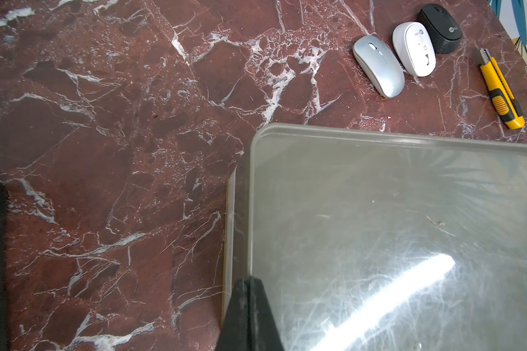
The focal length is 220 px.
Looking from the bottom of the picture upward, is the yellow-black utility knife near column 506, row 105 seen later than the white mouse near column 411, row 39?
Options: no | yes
no
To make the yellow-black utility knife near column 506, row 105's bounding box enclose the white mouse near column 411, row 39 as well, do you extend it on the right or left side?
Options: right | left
left
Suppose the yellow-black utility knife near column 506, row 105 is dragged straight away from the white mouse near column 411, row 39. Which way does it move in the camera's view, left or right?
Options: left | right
right
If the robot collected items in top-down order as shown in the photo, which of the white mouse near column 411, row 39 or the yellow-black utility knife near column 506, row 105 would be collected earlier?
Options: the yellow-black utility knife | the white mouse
the white mouse
